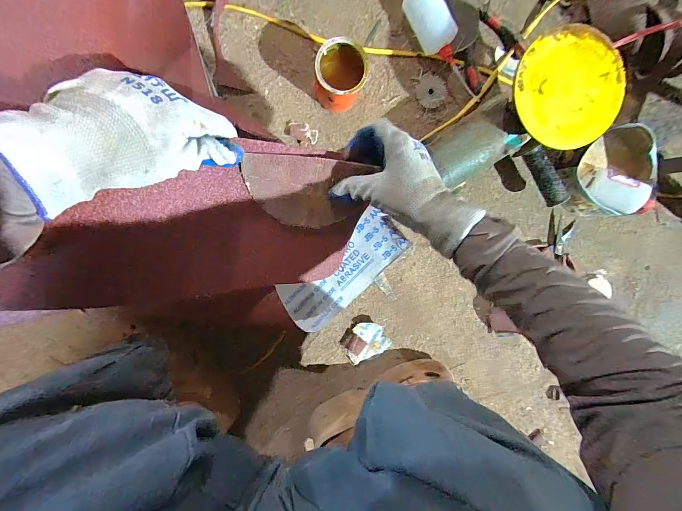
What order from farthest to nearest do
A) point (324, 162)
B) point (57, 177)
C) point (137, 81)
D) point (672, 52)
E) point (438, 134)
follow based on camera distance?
point (672, 52)
point (438, 134)
point (324, 162)
point (137, 81)
point (57, 177)

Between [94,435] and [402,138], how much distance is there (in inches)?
12.79

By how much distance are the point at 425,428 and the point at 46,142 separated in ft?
1.147

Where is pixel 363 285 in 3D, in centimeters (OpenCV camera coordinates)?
(3.4, 4.4, 45.9)

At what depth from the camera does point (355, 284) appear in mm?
462

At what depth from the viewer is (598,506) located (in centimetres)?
19.5

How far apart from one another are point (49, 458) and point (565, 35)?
0.634 meters

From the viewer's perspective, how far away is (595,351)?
0.751 feet

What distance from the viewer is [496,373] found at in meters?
0.600

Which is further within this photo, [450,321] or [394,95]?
[450,321]

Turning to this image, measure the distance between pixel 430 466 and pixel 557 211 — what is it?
0.518 metres

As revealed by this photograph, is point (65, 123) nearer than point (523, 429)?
Yes

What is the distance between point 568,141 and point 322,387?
1.727ft

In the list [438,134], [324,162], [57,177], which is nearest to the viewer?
[57,177]

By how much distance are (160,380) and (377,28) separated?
576 millimetres

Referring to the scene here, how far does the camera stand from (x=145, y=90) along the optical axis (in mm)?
224

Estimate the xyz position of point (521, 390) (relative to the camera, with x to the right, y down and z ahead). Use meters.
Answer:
(0.352, 0.264, 0.612)

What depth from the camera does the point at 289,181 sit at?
33.0cm

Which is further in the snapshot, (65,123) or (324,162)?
(324,162)

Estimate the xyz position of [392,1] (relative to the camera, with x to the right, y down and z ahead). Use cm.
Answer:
(8.3, -41.2, 51.0)

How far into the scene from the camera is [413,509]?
22.2 centimetres

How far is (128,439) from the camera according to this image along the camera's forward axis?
203 mm

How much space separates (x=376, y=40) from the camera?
0.499 meters
